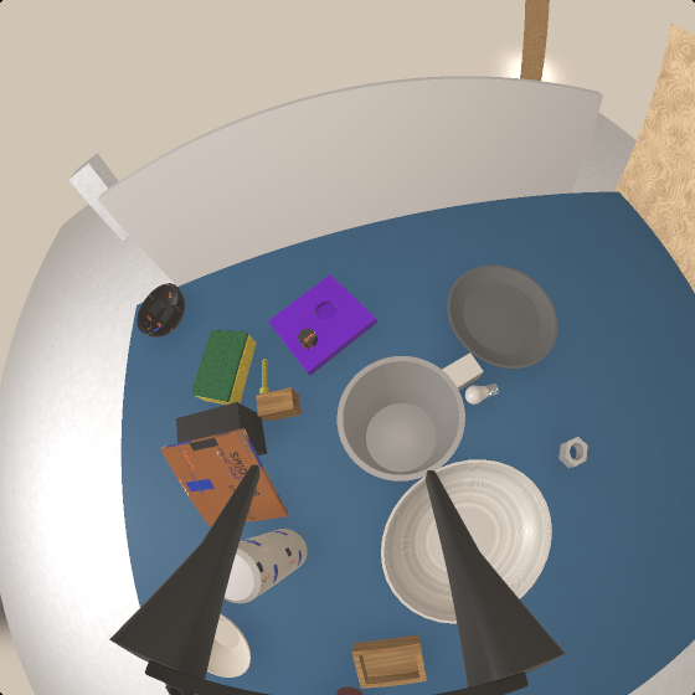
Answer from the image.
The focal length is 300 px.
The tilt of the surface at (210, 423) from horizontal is 0 degrees.
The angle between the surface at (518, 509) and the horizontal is 38 degrees.
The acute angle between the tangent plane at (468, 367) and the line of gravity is 90 degrees.
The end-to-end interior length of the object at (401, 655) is 2.4 inches.
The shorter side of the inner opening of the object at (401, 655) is 1.9 inches.
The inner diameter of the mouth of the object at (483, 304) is 6.0 inches.
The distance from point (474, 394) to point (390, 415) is 4.0 inches.
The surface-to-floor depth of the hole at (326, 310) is 0.3 inches.
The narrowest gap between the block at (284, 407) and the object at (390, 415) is 3.1 inches.
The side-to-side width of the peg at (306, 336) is 0.9 inches.
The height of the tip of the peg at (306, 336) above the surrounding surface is 0.5 inches.
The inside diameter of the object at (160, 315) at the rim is 3.6 inches.
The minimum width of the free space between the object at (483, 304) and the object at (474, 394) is 0.9 inches.
